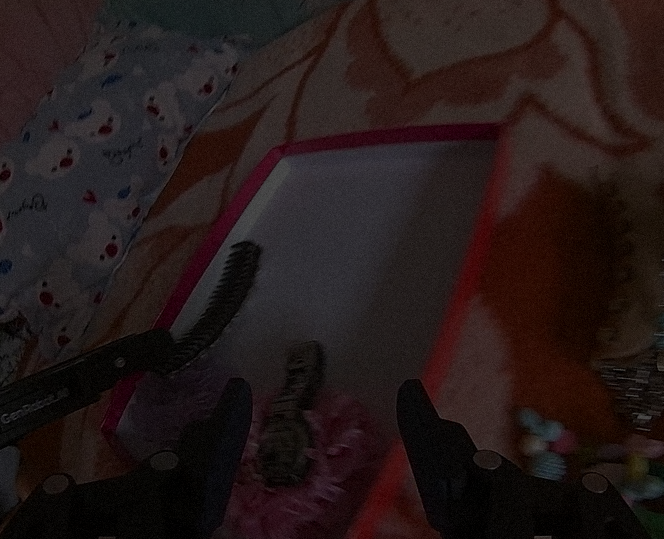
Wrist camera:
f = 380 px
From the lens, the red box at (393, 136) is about 0.268 metres away.
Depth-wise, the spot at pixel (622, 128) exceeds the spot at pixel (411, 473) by 0.052 metres.
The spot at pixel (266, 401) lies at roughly 0.181 metres from the camera.
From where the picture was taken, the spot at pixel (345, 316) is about 0.222 metres away.
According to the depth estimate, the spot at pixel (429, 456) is 0.081 metres from the camera.
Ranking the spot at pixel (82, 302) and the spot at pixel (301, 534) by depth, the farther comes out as the spot at pixel (82, 302).
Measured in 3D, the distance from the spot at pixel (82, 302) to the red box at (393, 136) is 0.396 metres.
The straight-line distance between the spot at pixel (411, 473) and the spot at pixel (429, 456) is 0.086 metres.
